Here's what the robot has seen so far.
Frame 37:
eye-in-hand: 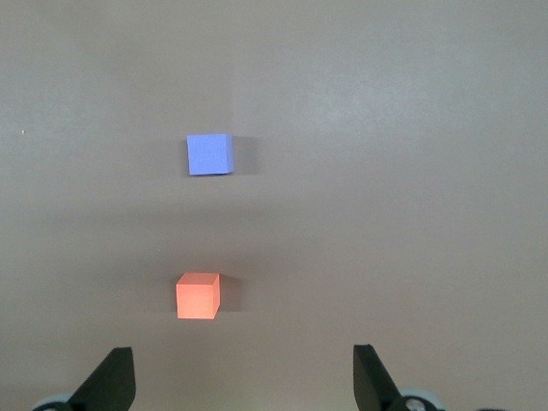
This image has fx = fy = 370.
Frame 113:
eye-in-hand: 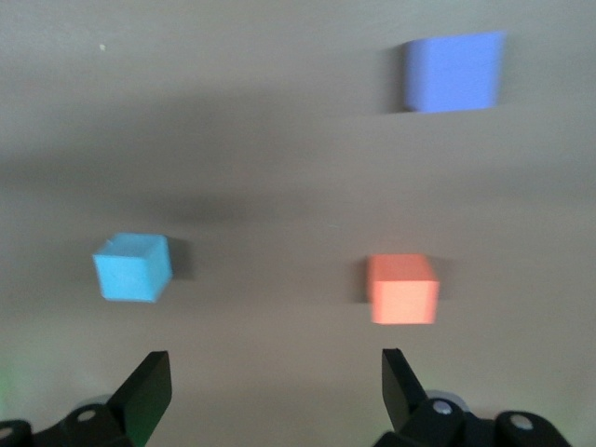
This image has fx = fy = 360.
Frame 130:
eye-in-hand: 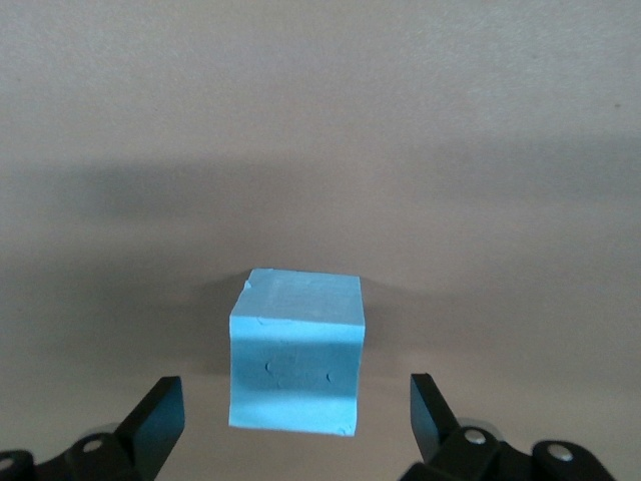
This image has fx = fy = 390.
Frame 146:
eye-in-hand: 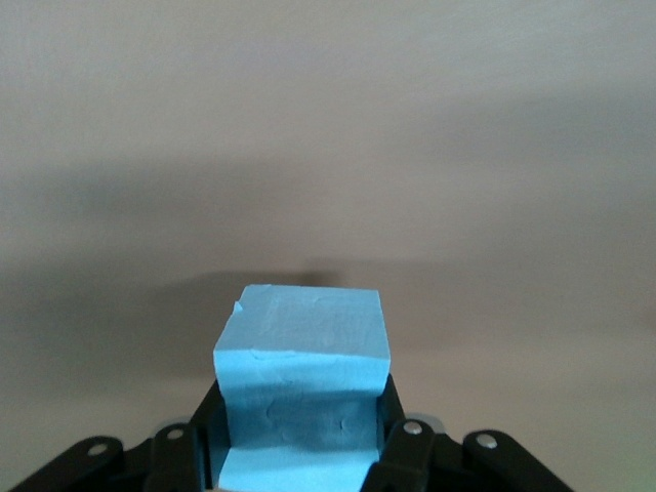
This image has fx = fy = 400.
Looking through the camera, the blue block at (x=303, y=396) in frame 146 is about 13.5 centimetres away.
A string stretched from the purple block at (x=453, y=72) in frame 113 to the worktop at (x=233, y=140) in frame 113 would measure 22.6 centimetres.
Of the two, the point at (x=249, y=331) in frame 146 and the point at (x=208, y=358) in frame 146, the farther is the point at (x=208, y=358) in frame 146.
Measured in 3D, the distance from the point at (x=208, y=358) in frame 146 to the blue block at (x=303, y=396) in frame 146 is 13.8 centimetres.
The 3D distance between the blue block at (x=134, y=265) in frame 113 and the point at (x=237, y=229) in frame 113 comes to 12.3 centimetres.
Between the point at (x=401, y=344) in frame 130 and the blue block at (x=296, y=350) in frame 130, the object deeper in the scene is the point at (x=401, y=344) in frame 130.
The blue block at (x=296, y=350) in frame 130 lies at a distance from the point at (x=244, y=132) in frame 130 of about 11.1 centimetres.
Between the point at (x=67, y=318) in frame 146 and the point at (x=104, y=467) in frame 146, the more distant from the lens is the point at (x=67, y=318) in frame 146.
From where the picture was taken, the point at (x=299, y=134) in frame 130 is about 19.6 centimetres away.
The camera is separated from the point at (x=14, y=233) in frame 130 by 21.9 centimetres.
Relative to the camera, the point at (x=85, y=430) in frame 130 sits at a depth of 25.8 centimetres.
